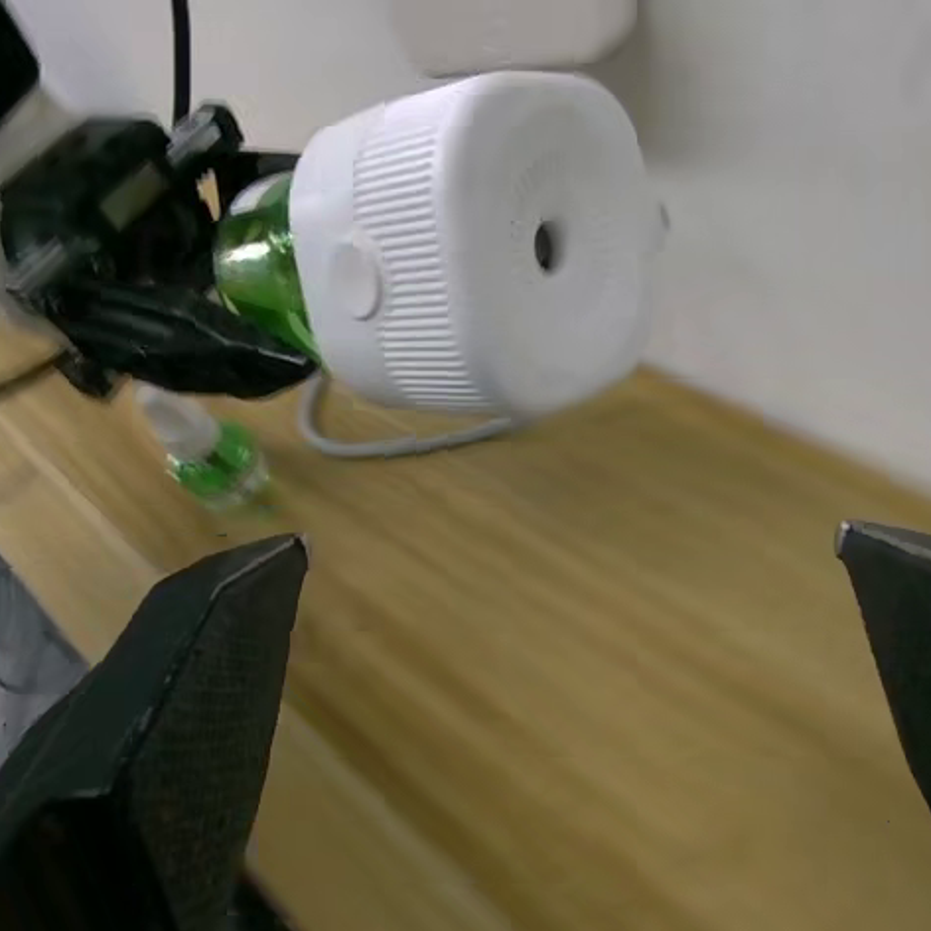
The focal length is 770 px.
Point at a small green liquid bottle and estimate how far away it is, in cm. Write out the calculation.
Pixel: (215, 458)
Endpoints: (169, 455), (234, 423)
Size in pixels = sqrt((234 - 169)**2 + (455 - 423)**2) = 72 px
Real size ~ 3.7 cm
Depth = focal length * real size / size in pixels = 770 * 3.7 / 72 = 39.6 cm
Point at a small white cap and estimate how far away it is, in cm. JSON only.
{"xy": [180, 423], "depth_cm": 37.1}
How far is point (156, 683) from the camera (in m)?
0.07
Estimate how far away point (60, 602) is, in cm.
40.6
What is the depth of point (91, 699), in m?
0.07
